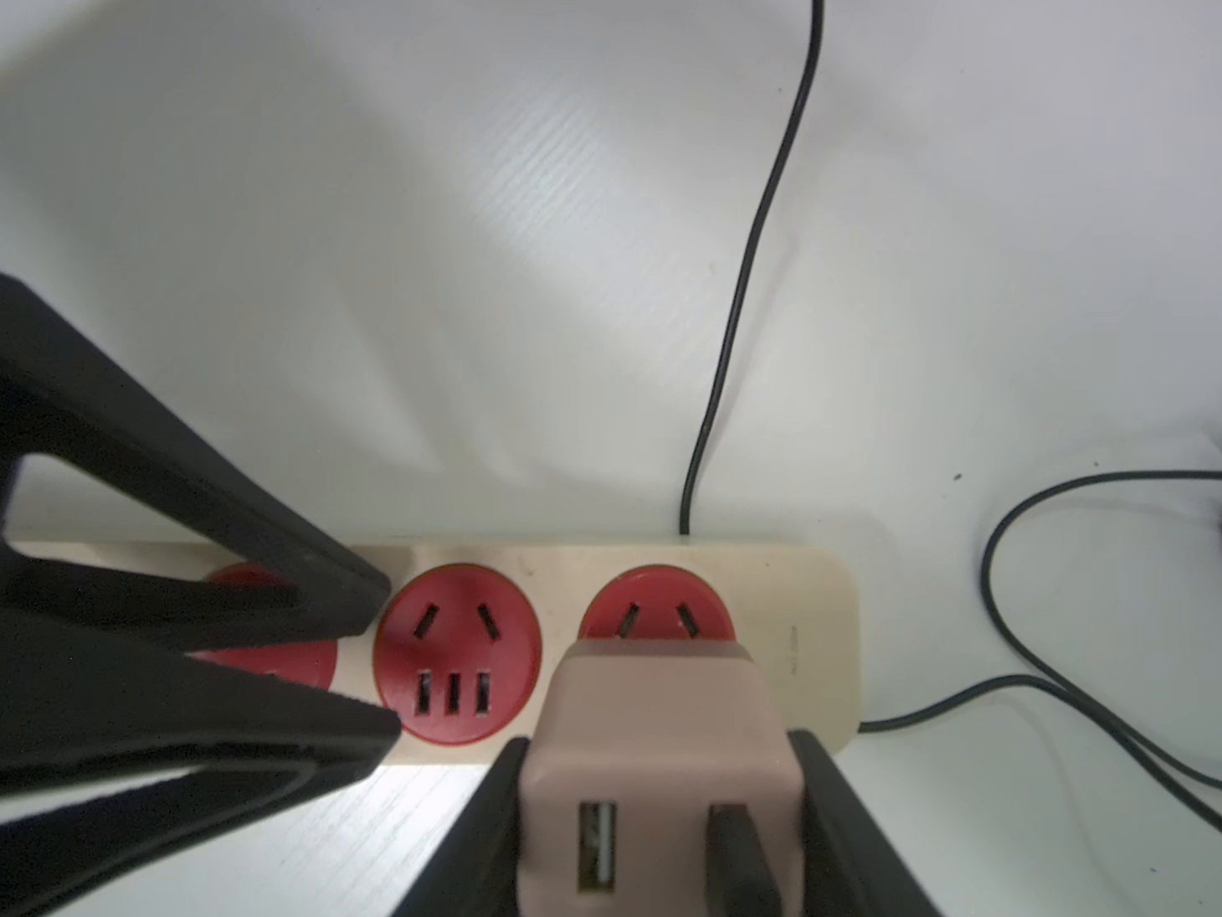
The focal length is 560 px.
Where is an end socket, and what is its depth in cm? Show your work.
Position in the image: (654, 604)
Edges: (592, 601), (724, 603)
Apparent span = √((724 - 592)² + (603 - 601)²) = 132 px
True span ≈ 3.0 cm
Depth = focal length · true span / apparent span = 560 · 3.0 / 132 = 12.7 cm
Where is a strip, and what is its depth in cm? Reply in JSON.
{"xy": [808, 636], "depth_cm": 13.5}
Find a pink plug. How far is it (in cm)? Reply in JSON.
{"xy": [649, 739], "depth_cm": 7.8}
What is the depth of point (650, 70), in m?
0.175
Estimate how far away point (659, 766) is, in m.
0.075
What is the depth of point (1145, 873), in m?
0.168
